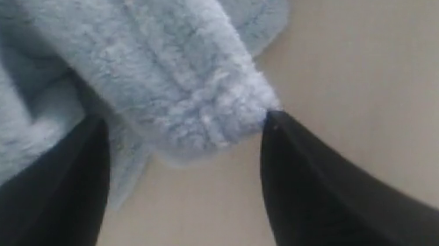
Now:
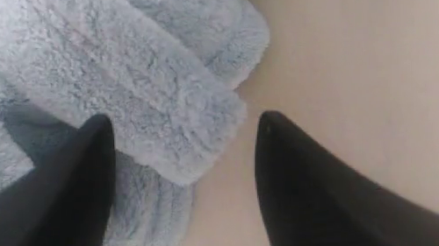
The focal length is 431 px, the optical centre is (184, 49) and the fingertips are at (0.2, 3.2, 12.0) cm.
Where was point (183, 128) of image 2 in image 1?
[202, 111]
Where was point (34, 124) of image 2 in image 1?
[23, 51]
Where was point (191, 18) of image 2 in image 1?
out of view
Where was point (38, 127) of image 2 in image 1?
[25, 55]
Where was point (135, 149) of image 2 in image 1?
[134, 119]
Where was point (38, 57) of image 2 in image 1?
out of view
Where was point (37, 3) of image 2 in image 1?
out of view
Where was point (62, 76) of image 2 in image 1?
[85, 14]
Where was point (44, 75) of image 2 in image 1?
[62, 7]
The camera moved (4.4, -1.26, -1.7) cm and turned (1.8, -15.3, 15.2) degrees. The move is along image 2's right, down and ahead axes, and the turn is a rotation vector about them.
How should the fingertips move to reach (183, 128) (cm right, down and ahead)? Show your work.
Same point in image 1: (202, 111)
Lens distortion: small
Without the rotation = (202, 111) rotated by (-1.8, 15.3, -15.2) degrees = (339, 105)
Parallax in x = 339 - 183 = 156 px
Pixels from centre = 339 - 184 = 155 px
Depth = (focal length * move right - pixels from centre * move ahead) / parallax = (431 * 4.4 - 155 * (-1.7)) / 156 = (1896.4 - (-263.5)) / 156 = 2159.9 / 156 = 13.8 cm
Right of the camera = (x - centre x) * depth / focal length = (183 - 184) * 13.8 / 431 = 0.0 cm
Down from the camera = (y - centre y) * depth / focal length = (128 - 49) * 13.8 / 431 = 2.5 cm
Offset = (right, down, depth) - fingertips = (0.0, 2.5, 13.8) - (0.2, 3.2, 12.0) = (-0.2, -0.7, 1.8) cm
Between the fingers? no
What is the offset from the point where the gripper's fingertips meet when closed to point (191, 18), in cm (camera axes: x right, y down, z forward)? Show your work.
Same point in image 1: out of view, so can't triangulate
Estimated depth: about 15.6 cm
Right of the camera = (x - centre x) * depth / focal length = (191 - 184) * 15.6 / 431 = 0.3 cm
Down from the camera = (y - centre y) * depth / focal length = (18 - 49) * 15.6 / 431 = -1.1 cm
Offset = (right, down, depth) - fingertips = (0.3, -1.1, 15.6) - (0.2, 3.2, 12.0) = (0.1, -4.3, 3.6) cm
Between the fingers? no
